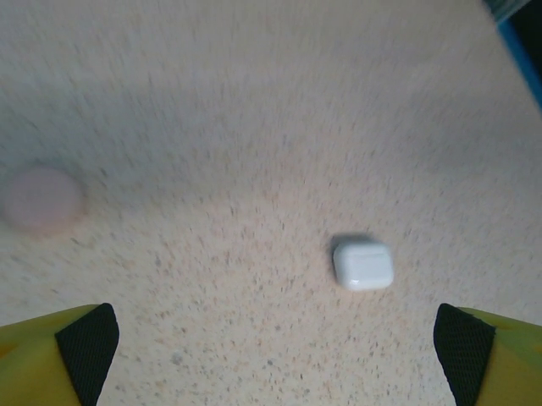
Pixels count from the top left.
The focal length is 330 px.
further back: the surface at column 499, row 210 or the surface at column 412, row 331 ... surface at column 499, row 210
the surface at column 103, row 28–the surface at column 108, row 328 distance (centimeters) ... 30.8
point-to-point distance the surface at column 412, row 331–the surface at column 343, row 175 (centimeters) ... 16.8
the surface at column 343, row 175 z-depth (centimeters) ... 34.7
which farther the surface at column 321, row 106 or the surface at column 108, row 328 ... surface at column 321, row 106
